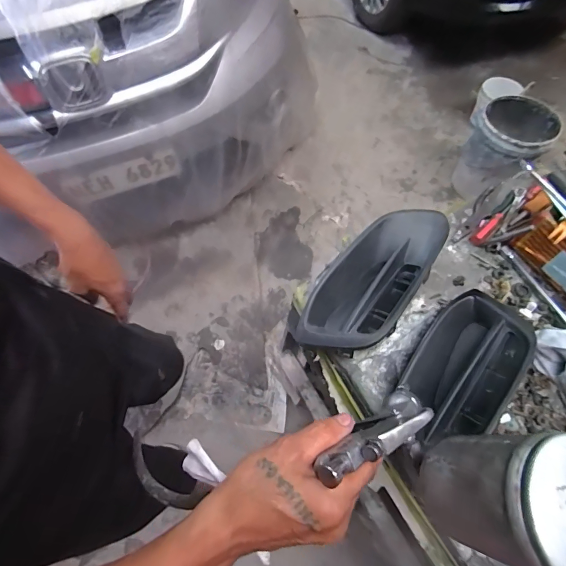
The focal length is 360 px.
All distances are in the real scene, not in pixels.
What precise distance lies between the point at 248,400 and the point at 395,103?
5.544 feet

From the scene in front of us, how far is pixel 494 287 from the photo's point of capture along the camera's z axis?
617 mm

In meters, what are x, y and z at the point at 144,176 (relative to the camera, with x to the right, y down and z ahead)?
(-0.473, -0.363, 1.229)

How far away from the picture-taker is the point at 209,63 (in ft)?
3.56

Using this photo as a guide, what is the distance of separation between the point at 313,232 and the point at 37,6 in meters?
1.12

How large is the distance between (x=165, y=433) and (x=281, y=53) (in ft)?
4.48

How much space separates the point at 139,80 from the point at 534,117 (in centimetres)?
148.9

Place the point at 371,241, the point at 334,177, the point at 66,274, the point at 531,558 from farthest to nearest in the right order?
the point at 334,177 → the point at 371,241 → the point at 66,274 → the point at 531,558

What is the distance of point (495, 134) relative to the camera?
4.520 feet

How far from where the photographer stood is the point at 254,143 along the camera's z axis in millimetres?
1509

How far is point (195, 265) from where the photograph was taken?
150.4 cm

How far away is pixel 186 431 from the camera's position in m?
1.22

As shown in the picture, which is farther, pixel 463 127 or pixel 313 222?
pixel 463 127

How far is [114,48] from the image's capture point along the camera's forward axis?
38.64 inches

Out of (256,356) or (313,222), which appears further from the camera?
(313,222)

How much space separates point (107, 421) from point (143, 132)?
0.95 m

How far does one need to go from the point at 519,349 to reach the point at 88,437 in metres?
0.56

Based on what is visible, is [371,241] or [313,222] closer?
[371,241]

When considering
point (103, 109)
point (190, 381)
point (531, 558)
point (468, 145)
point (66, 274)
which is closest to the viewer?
point (531, 558)

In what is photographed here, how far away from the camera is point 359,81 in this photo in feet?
6.82

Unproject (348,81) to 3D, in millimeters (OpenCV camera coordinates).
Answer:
(382, -1174, 2100)

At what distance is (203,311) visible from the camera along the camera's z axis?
1.43 m

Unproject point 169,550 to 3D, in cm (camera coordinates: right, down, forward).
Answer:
(-7.7, 18.2, 24.6)
